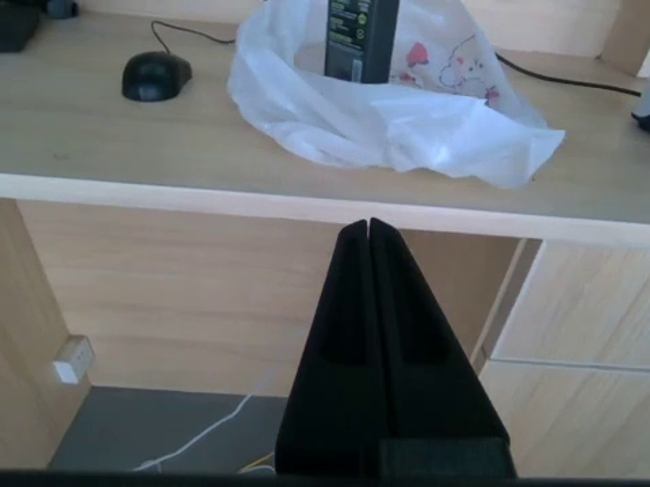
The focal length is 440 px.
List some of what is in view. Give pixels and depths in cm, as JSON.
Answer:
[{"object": "bag", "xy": [377, 100], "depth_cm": 26.2}]

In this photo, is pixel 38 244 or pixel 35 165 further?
pixel 38 244

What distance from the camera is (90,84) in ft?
1.499

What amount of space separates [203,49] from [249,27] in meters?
0.206

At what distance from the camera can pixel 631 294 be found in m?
0.340

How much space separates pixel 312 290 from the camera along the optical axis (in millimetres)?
999

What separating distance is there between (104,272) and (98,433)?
0.450 metres

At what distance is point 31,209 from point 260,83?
0.769 metres

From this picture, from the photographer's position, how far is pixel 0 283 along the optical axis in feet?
2.854

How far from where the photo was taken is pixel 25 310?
94.4 cm

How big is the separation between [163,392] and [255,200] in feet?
3.536

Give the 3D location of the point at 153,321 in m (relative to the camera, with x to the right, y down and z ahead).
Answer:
(-0.421, 0.190, 1.075)

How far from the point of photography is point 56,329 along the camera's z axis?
105.2 centimetres

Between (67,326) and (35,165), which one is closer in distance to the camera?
(35,165)

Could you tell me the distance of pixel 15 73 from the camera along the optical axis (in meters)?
0.469

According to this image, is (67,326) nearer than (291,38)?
No

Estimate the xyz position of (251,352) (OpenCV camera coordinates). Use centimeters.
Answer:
(-19.3, 28.0, 112.9)

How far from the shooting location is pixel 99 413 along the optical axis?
3.787 ft
